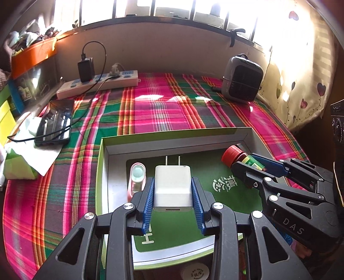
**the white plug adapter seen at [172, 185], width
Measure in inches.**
1.2

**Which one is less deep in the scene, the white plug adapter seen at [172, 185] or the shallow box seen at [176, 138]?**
white plug adapter

